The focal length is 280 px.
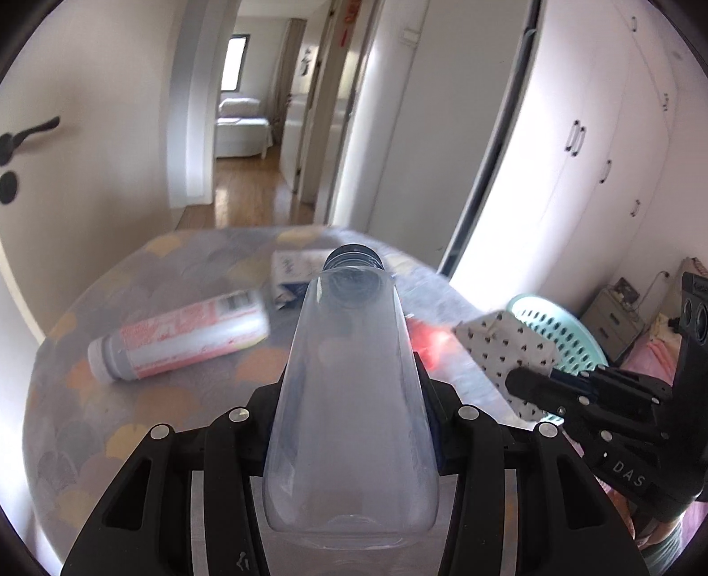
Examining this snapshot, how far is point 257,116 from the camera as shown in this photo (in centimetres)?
353.4

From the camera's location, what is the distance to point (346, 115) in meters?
0.981

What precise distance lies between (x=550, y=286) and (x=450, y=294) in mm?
1230

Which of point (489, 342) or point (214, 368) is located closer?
point (489, 342)

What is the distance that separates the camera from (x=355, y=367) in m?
0.087

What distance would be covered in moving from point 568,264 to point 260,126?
360.1cm

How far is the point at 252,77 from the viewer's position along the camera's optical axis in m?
3.559

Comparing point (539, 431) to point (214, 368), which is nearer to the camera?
point (539, 431)

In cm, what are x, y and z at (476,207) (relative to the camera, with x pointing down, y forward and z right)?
(-22.5, 69.6, 34.2)

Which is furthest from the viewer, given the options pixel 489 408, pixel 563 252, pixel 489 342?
pixel 563 252

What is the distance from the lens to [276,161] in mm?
3265

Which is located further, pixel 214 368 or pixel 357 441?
pixel 214 368

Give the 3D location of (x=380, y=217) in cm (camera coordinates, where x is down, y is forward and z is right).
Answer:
(-31.5, 120.7, 11.9)

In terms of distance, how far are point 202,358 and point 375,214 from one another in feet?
3.718

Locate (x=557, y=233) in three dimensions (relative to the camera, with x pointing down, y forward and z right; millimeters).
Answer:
(-236, 915, 855)

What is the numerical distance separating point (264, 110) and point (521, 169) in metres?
4.657

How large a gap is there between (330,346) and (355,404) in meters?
0.025

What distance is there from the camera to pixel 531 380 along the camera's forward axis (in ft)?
0.421

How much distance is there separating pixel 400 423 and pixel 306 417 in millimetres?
28

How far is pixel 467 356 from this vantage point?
302 millimetres

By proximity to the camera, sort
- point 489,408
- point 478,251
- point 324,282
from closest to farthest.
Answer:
point 324,282, point 489,408, point 478,251

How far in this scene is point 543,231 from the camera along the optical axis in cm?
87.1

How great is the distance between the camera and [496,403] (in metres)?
0.254
